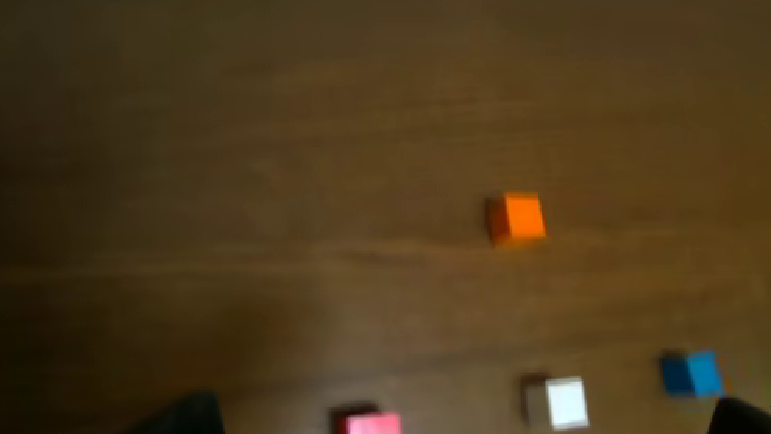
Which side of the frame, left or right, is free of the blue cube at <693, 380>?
Left
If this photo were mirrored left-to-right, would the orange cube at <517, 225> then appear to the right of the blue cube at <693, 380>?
Yes
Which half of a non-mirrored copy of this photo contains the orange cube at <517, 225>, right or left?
Right
